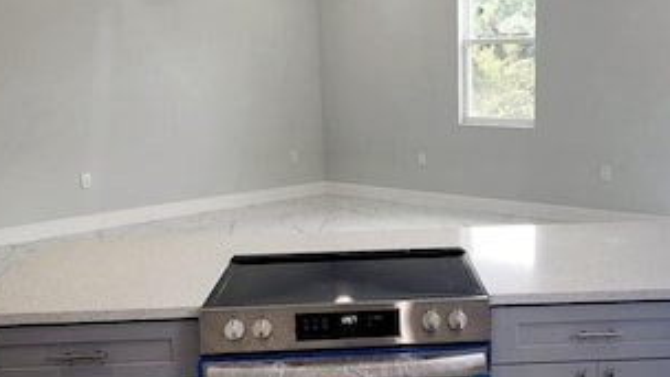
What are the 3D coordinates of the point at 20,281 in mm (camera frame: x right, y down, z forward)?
(-790, 239, 2267)

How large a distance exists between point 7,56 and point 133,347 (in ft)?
17.2

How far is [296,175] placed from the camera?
8639 millimetres

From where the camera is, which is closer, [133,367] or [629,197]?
[133,367]

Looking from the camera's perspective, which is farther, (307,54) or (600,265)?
(307,54)

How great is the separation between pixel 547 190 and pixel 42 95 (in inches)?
161

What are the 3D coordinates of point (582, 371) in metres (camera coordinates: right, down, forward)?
(0.60, 0.44, 1.99)

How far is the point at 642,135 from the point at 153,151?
160 inches

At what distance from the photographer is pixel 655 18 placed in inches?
250

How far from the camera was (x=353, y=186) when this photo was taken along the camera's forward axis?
8.60 metres

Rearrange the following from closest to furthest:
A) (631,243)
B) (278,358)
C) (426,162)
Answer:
(278,358) < (631,243) < (426,162)

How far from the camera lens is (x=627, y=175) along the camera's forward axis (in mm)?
6650

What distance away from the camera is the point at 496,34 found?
7450 mm

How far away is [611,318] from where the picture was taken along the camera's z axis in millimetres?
1966

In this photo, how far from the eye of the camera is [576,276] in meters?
2.08

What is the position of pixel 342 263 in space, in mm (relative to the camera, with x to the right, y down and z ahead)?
(24, 205, 2340)

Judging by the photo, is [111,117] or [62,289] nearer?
[62,289]

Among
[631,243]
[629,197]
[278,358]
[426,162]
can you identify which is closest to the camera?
[278,358]

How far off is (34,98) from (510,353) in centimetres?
567

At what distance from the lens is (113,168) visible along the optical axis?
737 cm

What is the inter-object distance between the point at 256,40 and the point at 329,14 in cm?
84

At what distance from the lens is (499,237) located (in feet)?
8.51

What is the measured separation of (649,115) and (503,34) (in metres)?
1.55
